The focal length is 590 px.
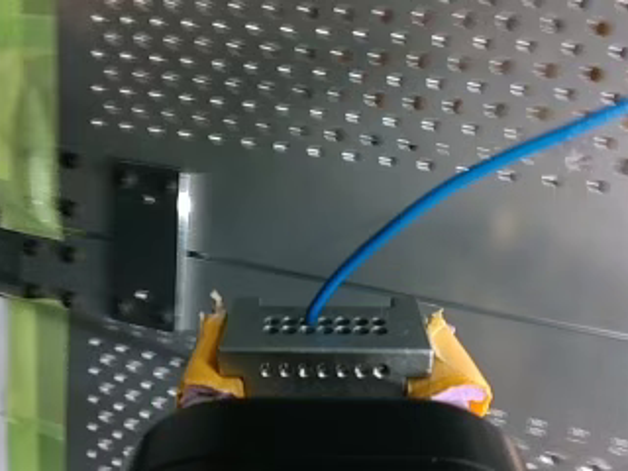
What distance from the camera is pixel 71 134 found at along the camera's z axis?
37.0 centimetres

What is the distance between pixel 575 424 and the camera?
296 millimetres

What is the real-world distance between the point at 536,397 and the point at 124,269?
0.249 metres

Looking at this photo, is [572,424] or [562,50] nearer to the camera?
[562,50]

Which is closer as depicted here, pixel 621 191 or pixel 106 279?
pixel 621 191

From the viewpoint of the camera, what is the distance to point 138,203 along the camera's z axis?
1.171 ft

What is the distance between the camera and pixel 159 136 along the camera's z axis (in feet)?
1.150

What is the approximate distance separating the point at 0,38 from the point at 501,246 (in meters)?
0.327

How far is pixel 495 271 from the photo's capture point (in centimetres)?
29.9

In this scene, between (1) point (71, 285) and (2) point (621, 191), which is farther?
(1) point (71, 285)

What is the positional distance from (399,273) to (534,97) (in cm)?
10.9

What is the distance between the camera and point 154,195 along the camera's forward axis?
13.88 inches

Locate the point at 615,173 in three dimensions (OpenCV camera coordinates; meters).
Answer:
(0.140, -0.029, 0.275)

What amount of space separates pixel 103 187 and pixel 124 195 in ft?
0.060

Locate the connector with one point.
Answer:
(320, 340)

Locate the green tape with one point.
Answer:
(24,118)

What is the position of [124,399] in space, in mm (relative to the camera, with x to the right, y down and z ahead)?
(-124, 107, 386)

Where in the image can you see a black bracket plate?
(144,244)

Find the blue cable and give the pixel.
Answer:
[487,167]

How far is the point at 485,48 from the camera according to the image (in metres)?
0.286

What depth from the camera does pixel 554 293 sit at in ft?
0.954
